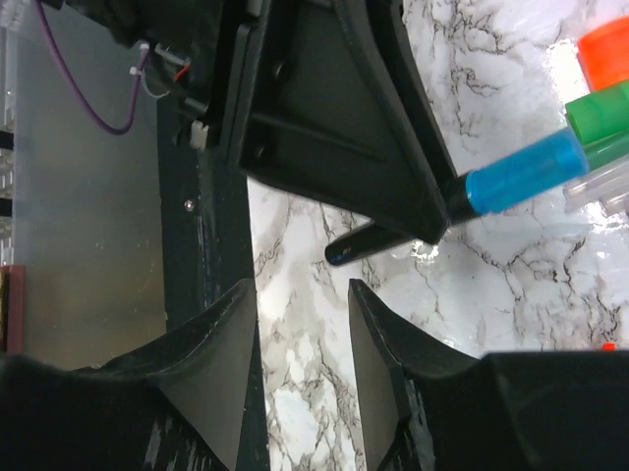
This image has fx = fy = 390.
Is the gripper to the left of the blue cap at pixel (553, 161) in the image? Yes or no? Yes.
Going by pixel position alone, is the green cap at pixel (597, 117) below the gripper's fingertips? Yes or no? No.
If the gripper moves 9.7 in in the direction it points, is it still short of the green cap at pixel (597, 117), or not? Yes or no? No.
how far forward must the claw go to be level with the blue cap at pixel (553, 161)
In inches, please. The gripper's remaining advance to be level with the blue cap at pixel (553, 161) is 0.4 in.
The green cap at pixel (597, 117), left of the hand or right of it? From the hand's current position, the green cap at pixel (597, 117) is to the right.
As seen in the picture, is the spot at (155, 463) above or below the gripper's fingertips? The spot at (155, 463) appears below the gripper's fingertips in the picture.
